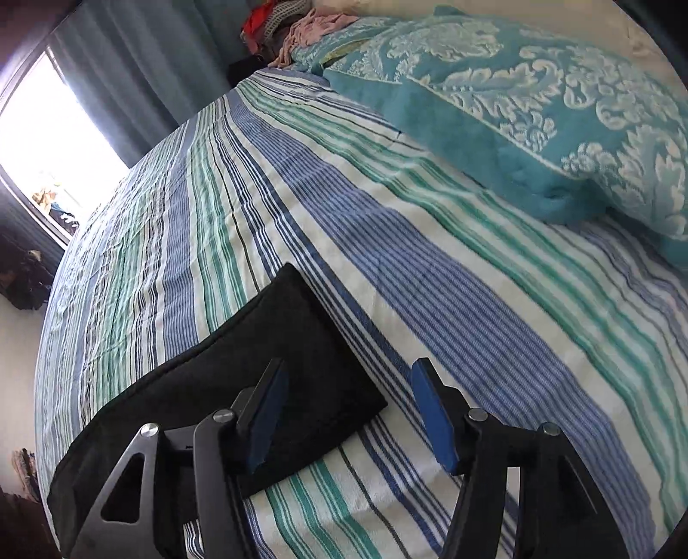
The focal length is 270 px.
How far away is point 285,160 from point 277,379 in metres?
0.31

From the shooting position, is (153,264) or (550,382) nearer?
(550,382)

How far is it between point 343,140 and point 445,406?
1.008 ft

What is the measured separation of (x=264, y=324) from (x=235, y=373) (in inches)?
1.67

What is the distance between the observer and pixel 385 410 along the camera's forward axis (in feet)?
0.44

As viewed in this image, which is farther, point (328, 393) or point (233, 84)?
point (233, 84)

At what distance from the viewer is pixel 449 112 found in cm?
18.0

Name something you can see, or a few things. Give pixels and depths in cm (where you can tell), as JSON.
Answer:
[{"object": "teal patterned pillow", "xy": [538, 108], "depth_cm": 11.9}, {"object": "bright window", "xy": [43, 151]}, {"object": "pant leg", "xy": [293, 344], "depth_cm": 17.1}]

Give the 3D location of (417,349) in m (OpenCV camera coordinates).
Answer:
(0.039, 0.030, 0.144)

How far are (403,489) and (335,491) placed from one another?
3.8 centimetres

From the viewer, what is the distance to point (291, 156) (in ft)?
1.02

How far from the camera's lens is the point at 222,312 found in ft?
0.70

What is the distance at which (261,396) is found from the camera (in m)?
0.09

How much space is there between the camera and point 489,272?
0.490 ft

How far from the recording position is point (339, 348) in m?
0.16

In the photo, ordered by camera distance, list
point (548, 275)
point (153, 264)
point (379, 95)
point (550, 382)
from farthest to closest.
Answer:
point (153, 264)
point (379, 95)
point (548, 275)
point (550, 382)

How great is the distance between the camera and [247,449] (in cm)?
6.2

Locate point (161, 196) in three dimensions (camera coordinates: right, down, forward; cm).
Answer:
(-41.5, -22.0, 45.0)
